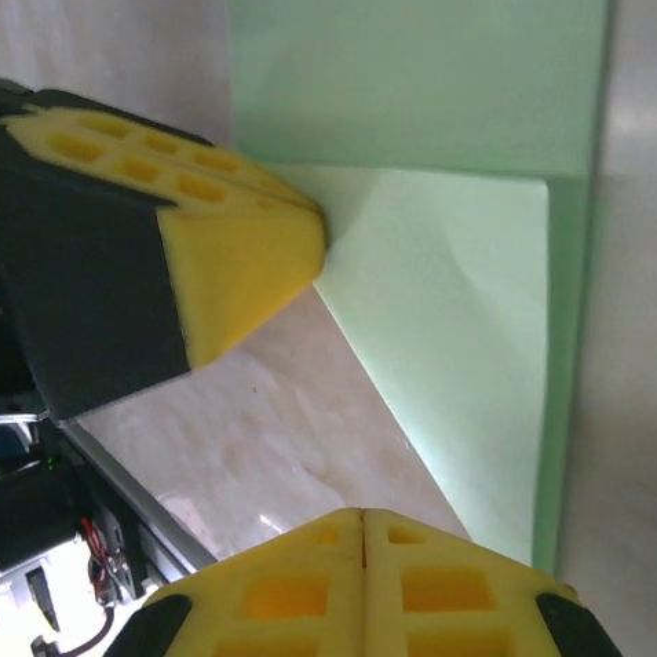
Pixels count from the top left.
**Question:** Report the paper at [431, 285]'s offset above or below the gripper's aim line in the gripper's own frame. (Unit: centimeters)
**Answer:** up by 3.1

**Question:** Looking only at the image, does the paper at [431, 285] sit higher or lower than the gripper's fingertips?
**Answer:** higher

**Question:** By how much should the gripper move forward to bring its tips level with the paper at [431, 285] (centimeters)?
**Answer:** 3.9

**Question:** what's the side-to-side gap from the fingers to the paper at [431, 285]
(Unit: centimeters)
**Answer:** right by 1.5

